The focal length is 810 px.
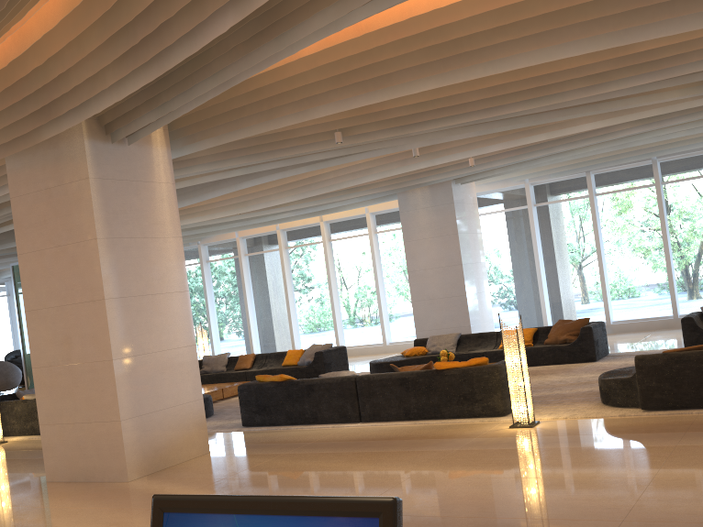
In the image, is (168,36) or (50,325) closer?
(168,36)

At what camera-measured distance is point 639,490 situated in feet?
18.0

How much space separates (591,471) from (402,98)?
5.23 m

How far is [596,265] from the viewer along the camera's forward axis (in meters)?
17.5

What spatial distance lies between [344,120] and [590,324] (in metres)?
5.48

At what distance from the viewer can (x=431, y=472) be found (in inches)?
271

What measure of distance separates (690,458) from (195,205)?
40.1ft

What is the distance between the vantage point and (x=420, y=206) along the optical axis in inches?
657

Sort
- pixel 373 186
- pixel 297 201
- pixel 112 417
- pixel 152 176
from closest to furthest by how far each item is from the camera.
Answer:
pixel 112 417 < pixel 152 176 < pixel 373 186 < pixel 297 201

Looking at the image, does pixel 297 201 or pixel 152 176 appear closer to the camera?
pixel 152 176

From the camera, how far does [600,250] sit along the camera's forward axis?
1722cm

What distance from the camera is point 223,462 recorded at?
8.66 m

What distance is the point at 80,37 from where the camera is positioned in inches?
259

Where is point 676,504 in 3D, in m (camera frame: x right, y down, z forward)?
(2.07, 1.54, 5.08)

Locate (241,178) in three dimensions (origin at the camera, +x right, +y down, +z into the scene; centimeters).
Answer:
(-175, -136, 1308)

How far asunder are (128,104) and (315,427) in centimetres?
446

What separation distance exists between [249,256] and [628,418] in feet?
50.8

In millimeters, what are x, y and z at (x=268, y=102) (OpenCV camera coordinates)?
(-881, -1717, 8727)

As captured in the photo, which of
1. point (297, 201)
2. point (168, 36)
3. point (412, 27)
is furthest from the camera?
point (297, 201)

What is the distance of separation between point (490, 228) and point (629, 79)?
966 cm

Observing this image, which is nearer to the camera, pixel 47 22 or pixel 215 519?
pixel 215 519

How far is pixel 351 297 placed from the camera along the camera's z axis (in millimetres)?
20732

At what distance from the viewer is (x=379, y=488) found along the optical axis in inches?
258
